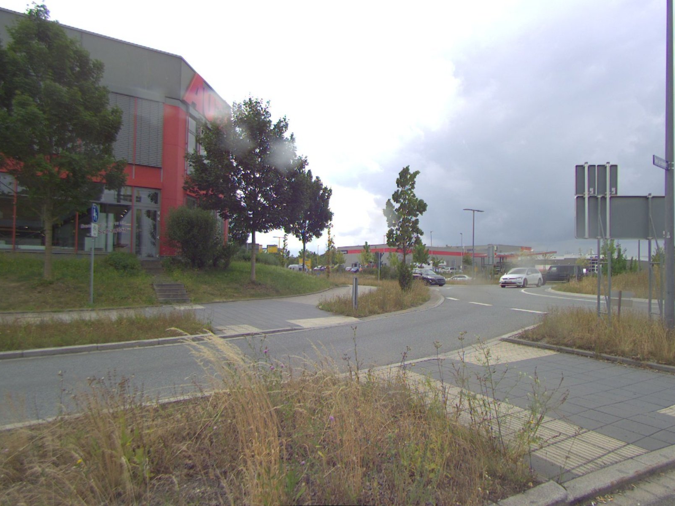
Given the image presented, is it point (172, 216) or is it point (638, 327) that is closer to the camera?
point (638, 327)

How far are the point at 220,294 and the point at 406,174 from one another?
1070 centimetres

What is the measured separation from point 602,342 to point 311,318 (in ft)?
22.2

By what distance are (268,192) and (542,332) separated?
43.0 ft

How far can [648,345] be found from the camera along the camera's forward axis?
6468mm

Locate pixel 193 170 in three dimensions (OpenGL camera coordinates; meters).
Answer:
(-5.87, 3.21, -16.74)

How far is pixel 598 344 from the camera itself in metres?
6.83

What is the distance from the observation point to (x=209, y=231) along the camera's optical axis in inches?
814

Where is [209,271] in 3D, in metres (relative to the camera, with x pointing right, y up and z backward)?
(-6.18, -0.84, -19.83)

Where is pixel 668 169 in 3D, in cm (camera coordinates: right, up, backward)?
(580, 141, -740)

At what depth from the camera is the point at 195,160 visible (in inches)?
685

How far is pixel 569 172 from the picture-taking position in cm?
910

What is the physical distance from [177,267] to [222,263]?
294cm

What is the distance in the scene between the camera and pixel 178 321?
919cm

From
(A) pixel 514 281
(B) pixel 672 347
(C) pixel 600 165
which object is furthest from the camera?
(A) pixel 514 281

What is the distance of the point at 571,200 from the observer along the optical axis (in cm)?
904

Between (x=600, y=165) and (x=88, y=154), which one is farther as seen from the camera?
(x=88, y=154)

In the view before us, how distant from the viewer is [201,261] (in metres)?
20.8

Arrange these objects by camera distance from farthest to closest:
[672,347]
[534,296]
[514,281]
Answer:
[514,281] > [534,296] > [672,347]

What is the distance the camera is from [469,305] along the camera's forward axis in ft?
47.7

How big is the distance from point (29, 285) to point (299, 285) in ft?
35.9

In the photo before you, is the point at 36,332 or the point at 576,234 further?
the point at 576,234

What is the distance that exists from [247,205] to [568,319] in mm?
12581
